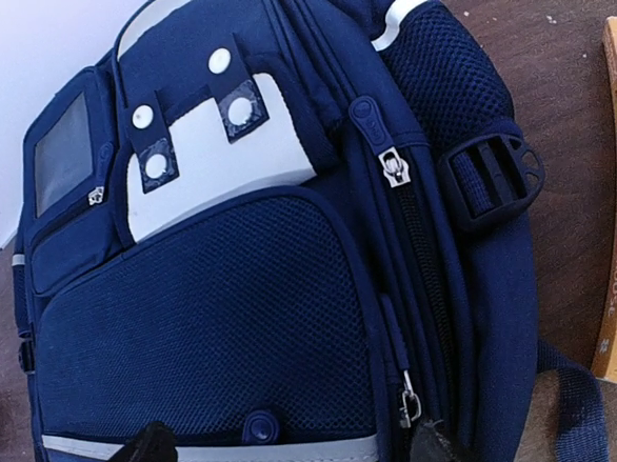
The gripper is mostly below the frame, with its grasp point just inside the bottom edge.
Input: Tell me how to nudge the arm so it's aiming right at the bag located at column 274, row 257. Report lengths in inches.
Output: 0.2 inches to the left and 1.2 inches up
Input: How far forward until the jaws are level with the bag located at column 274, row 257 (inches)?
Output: About 2.3 inches
